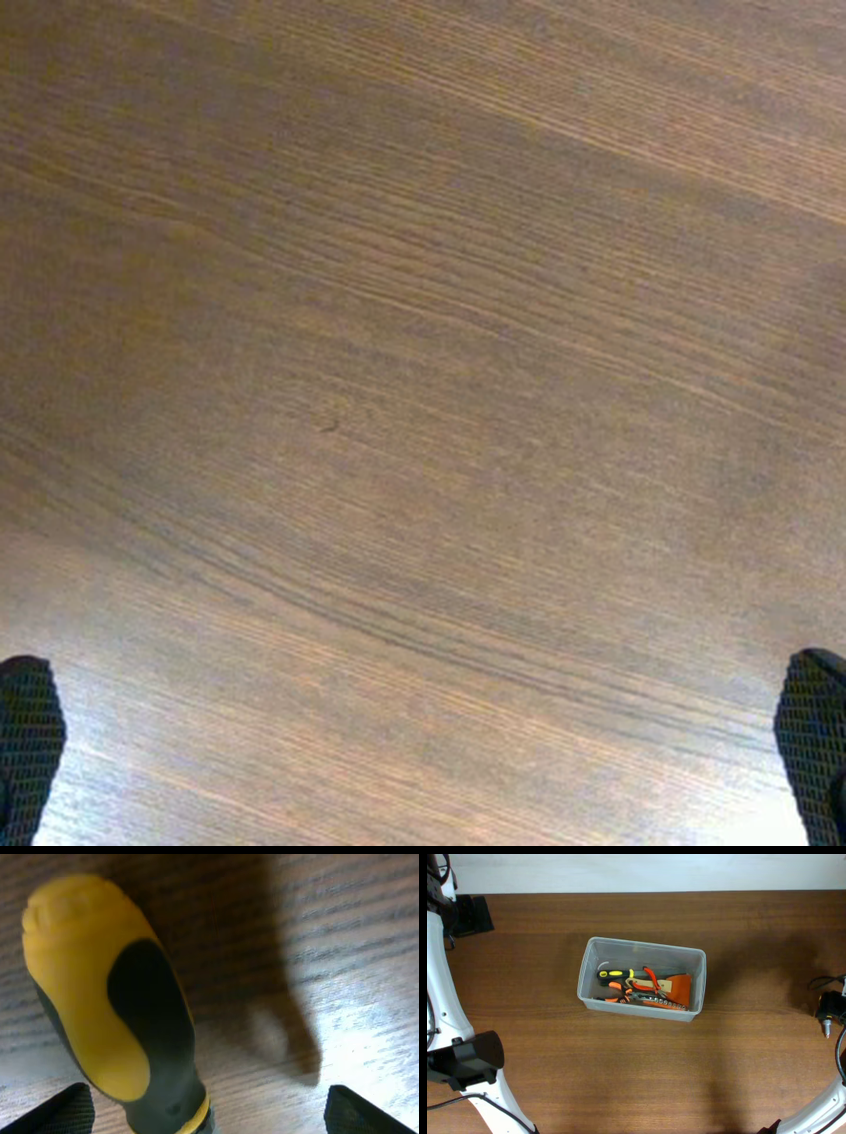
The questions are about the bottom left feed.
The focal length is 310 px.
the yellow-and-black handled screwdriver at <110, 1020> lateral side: left
